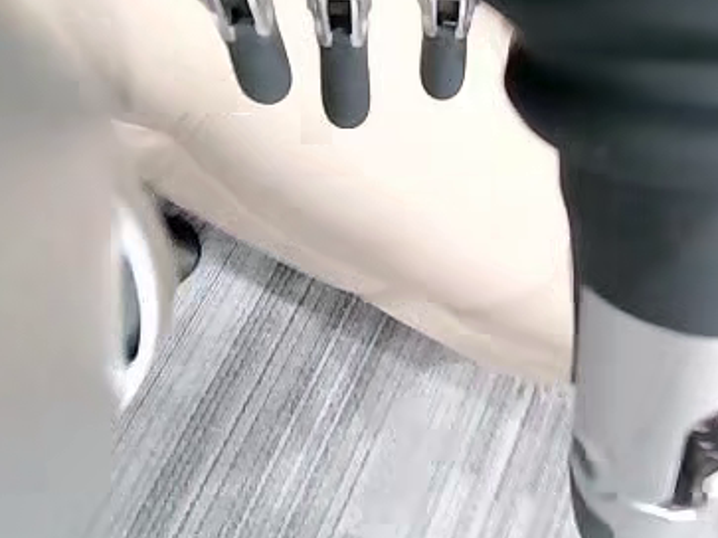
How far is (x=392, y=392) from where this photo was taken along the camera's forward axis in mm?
686

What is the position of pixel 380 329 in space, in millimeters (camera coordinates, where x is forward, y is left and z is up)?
(682, -26, -67)

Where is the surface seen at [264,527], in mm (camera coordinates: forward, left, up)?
(635, 90, -255)

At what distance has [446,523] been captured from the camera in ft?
2.333

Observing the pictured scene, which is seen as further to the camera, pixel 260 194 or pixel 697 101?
pixel 260 194

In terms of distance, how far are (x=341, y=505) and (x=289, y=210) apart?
1.520 ft

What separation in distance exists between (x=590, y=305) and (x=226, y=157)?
22.3cm

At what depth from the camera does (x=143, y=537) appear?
602 millimetres

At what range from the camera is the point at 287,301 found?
2.115 ft

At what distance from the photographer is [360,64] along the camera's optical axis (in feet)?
0.543

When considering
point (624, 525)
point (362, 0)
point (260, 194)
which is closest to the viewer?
point (624, 525)

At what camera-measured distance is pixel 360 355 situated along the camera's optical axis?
2.206 ft

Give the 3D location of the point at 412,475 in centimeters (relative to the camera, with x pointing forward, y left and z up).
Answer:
(69.4, -6.3, -23.3)

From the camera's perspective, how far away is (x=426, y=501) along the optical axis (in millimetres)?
701

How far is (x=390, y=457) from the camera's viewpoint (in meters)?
0.685

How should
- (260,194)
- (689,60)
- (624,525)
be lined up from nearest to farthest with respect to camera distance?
(689,60)
(624,525)
(260,194)

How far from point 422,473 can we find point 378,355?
14.7cm

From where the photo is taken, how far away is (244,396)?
62.8cm

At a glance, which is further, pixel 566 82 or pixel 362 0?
pixel 362 0

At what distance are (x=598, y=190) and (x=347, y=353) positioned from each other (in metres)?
0.620

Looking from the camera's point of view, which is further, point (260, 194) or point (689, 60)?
point (260, 194)

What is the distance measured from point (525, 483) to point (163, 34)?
69.9cm

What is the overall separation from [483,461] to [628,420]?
2.324 feet
